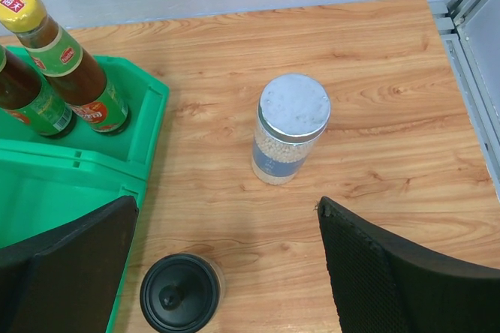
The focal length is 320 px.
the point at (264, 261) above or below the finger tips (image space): Below.
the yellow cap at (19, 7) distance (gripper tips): 21.8 centimeters.
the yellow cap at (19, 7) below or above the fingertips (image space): Above.
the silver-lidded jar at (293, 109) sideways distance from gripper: 5.1 centimeters right.
